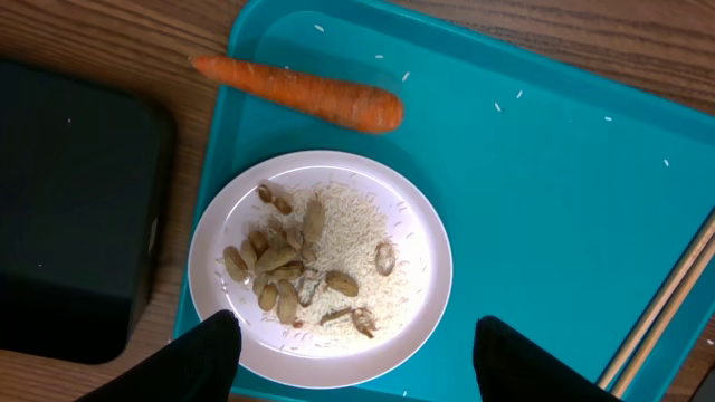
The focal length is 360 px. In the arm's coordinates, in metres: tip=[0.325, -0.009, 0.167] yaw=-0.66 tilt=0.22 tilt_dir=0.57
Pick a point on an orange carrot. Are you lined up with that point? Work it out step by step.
Orange carrot: at (359, 106)
Spot straight below the gripper: (339, 192)
Offset right in the picture ~ 0.011 m
Offset up in the picture ~ 0.058 m
Picture right, in the arm's axes = (cos(yaw), sin(yaw)) = (cos(-0.66), sin(-0.66)) = (0.790, -0.613)
Picture up, in the arm's axes = (-sin(yaw), cos(yaw)) = (0.613, 0.790)
Move = offset right * picture right + offset up * picture up = 0.011 * (0.790, -0.613) + 0.058 * (0.613, 0.790) = (0.044, 0.039) m
Target = tip + move = (0.325, -0.009) + (0.044, 0.039) = (0.369, 0.030) m
Distance to move = sqrt(0.044**2 + 0.039**2) = 0.059 m
Lined up (within 0.02 m)? 0.059 >= 0.02, so no
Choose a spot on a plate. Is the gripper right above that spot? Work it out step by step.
Plate: at (304, 361)
Spot straight below the gripper: (339, 192)
Offset right in the picture ~ -0.029 m
Offset up in the picture ~ -0.139 m
Picture right, in the arm's axes = (cos(yaw), sin(yaw)) = (cos(-0.66), sin(-0.66)) = (0.790, -0.613)
Picture up, in the arm's axes = (-sin(yaw), cos(yaw)) = (0.613, 0.790)
Move = offset right * picture right + offset up * picture up = -0.029 * (0.790, -0.613) + (-0.139) * (0.613, 0.790) = (-0.108, -0.092) m
Target = tip + move = (0.325, -0.009) + (-0.108, -0.092) = (0.217, -0.101) m
Distance to move = sqrt((-0.108)**2 + (-0.092)**2) = 0.142 m
Lined up (within 0.02 m)? 0.142 >= 0.02, so no
